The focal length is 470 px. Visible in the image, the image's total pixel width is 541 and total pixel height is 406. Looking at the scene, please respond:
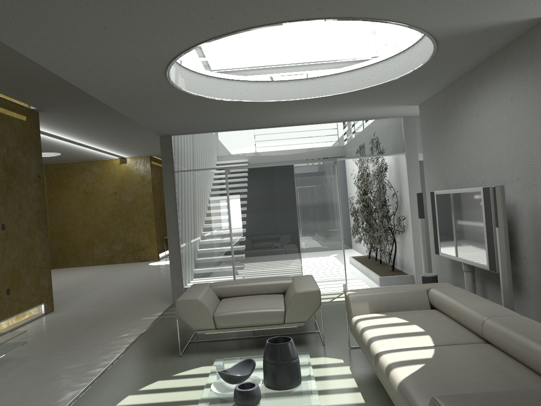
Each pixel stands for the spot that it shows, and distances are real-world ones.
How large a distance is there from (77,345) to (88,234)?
32.3ft

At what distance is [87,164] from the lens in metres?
14.7

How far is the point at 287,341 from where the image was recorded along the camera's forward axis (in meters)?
3.37

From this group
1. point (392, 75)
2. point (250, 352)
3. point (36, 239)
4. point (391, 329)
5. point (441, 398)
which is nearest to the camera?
point (441, 398)

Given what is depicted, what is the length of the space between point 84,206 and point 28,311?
26.5 feet

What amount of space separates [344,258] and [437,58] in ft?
12.4

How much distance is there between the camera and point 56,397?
391 centimetres

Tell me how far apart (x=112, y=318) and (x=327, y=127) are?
4357 millimetres

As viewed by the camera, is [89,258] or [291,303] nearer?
[291,303]

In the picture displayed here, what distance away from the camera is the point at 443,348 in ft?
10.2

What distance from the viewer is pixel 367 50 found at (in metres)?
4.85

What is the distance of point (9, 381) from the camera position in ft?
14.4

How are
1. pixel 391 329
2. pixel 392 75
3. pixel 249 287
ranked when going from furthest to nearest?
pixel 249 287
pixel 392 75
pixel 391 329

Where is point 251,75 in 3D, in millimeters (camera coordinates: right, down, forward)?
(-218, -1477, 5447)

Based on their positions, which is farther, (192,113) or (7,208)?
(7,208)

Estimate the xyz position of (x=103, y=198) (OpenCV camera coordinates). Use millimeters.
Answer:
(-5239, -141, 14679)

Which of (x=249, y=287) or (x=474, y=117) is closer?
(x=474, y=117)

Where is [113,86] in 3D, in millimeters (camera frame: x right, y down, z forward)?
(-1494, -1106, 4469)

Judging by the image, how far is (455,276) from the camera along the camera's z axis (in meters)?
5.76

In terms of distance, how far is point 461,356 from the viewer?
2.90m

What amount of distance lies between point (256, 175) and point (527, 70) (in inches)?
171

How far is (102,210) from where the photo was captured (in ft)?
48.1

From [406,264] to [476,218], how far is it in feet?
11.8
